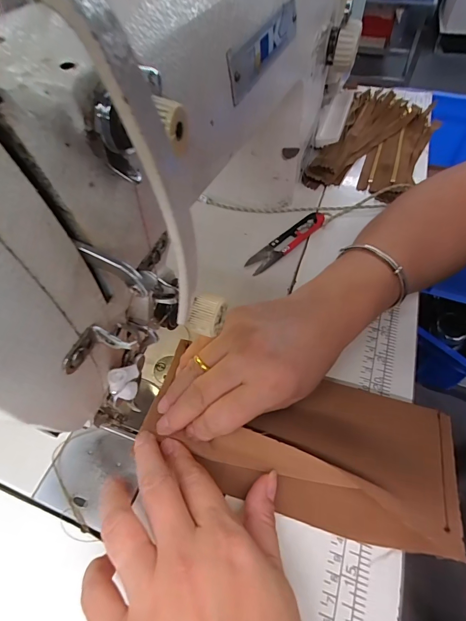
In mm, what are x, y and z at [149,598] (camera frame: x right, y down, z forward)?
(-38, 131, 162)

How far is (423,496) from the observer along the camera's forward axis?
21.7cm

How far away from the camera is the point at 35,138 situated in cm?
9.4

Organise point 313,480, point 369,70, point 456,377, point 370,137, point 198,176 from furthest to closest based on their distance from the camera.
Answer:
1. point 369,70
2. point 456,377
3. point 370,137
4. point 313,480
5. point 198,176

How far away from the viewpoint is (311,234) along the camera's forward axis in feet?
1.211

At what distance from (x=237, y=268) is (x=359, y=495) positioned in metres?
0.216

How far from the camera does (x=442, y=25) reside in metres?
2.003

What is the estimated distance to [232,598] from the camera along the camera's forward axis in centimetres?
16.1

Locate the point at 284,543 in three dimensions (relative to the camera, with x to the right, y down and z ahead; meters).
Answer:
(0.032, 0.143, 0.219)

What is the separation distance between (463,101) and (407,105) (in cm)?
26.0

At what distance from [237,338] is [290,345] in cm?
3.3

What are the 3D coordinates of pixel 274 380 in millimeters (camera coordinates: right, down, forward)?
(25, 42, 208)

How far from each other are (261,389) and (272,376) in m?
0.010

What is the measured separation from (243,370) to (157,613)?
121 millimetres

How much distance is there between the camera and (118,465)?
246 millimetres

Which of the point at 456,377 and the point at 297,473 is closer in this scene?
the point at 297,473

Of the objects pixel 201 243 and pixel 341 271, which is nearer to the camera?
pixel 341 271

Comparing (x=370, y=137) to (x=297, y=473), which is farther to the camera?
(x=370, y=137)

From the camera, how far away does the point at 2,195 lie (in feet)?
0.271

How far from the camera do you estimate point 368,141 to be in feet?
1.510

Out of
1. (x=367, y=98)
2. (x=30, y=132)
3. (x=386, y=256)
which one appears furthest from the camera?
(x=367, y=98)

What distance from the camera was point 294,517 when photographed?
22.6 cm
